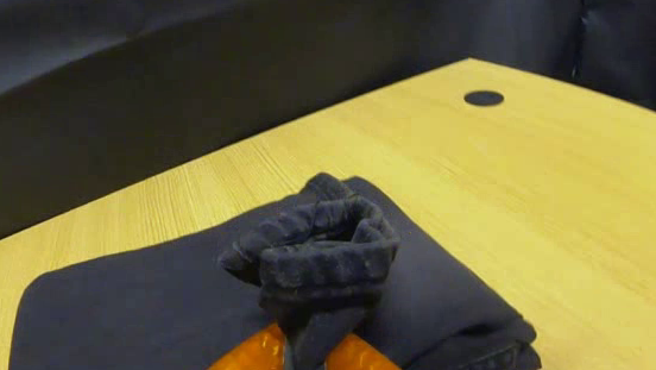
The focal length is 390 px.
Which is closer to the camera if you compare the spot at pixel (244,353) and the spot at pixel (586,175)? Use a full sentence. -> The nearer to the camera, of the spot at pixel (244,353) and the spot at pixel (586,175), is the spot at pixel (244,353).
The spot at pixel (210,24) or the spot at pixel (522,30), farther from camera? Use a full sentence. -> Out of the spot at pixel (210,24) and the spot at pixel (522,30), the one further from the camera is the spot at pixel (522,30).
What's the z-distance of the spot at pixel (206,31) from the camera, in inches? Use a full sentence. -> The picture puts the spot at pixel (206,31) at a depth of 15.1in.
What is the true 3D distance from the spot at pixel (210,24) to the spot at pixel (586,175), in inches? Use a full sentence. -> As the crow flies, the spot at pixel (210,24) to the spot at pixel (586,175) is 16.6in.
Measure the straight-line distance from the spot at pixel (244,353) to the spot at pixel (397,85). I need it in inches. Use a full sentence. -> As the crow flies, the spot at pixel (244,353) to the spot at pixel (397,85) is 18.9in.
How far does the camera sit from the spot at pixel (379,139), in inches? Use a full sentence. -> From the viewpoint of this photo, the spot at pixel (379,139) is 15.7in away.
